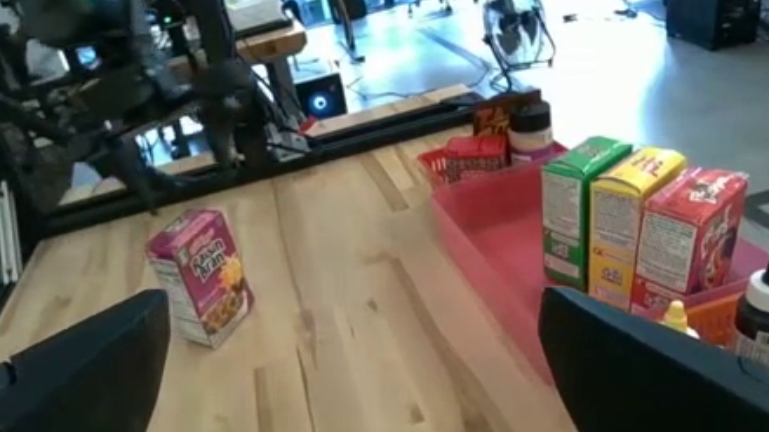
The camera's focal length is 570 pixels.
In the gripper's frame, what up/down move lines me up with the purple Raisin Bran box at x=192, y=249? 15cm down
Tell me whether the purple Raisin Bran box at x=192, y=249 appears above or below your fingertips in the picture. above
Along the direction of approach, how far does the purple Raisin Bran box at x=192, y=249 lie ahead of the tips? 39cm
